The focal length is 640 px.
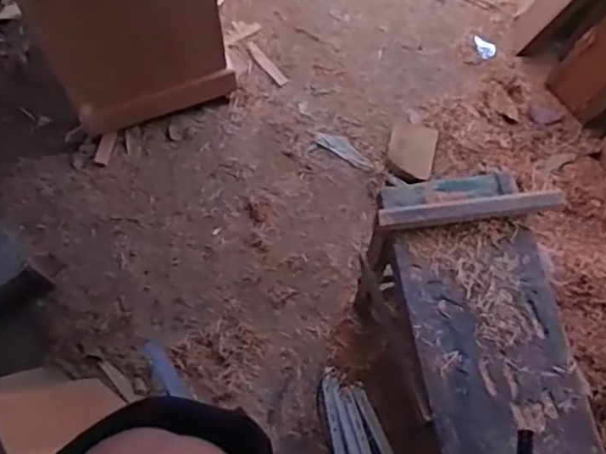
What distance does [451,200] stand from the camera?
1196 mm

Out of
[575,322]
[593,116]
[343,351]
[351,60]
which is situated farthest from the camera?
[351,60]

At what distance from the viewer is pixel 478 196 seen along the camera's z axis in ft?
3.938

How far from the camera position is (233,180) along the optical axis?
1817 mm

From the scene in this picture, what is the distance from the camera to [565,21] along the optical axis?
180.7 cm

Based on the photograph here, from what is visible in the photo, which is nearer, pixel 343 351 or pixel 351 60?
pixel 343 351

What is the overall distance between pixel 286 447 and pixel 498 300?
690mm

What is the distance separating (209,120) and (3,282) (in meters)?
0.740

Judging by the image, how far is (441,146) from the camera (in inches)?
72.49

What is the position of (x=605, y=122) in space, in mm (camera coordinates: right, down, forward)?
(839, -290, 1756)

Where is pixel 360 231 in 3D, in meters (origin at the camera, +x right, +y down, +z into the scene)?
(0.158, 0.013, 1.748)

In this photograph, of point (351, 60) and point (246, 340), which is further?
point (351, 60)

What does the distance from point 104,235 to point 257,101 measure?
60.1 centimetres

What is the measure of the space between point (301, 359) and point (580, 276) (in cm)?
70.5

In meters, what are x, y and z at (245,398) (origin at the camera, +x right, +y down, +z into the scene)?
(-0.142, 0.425, 1.575)

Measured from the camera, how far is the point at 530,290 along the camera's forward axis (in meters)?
1.135

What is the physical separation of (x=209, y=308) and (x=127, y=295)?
0.229 meters

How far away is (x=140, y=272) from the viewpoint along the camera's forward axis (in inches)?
68.60

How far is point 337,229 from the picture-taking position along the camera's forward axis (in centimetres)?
174.5

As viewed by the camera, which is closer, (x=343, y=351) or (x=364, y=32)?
(x=343, y=351)

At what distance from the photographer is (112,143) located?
6.234ft

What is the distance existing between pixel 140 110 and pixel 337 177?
0.604m

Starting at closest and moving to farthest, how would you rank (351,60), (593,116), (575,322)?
(575,322), (593,116), (351,60)
